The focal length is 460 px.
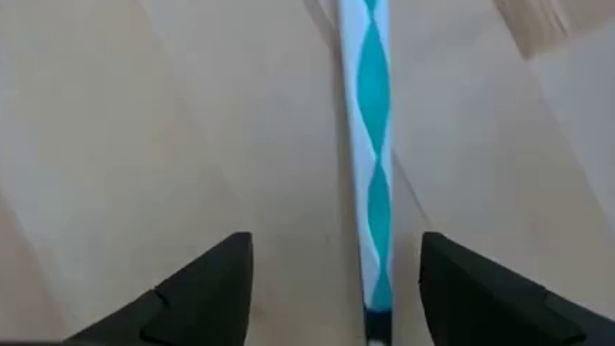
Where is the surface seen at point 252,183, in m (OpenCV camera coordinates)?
(-0.014, 0.003, 0.117)

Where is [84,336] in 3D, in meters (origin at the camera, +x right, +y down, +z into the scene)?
(-0.029, 0.021, 0.059)

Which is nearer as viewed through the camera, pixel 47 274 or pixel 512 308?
pixel 512 308

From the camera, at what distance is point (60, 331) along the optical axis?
11.2 cm

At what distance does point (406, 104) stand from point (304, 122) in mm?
27

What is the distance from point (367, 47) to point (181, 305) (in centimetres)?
7.8

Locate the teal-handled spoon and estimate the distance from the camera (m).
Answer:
[369, 102], 0.115 m

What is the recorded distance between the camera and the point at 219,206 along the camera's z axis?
116 mm

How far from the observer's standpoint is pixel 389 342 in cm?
11.4

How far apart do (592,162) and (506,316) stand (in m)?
0.07

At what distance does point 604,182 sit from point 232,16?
107 mm

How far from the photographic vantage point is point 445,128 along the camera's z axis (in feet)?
0.40

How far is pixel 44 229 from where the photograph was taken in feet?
0.37

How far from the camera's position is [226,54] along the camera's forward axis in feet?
0.39

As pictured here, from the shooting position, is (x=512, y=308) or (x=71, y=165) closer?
(x=512, y=308)

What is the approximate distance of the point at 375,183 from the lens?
0.11m

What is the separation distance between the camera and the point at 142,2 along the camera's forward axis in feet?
0.39
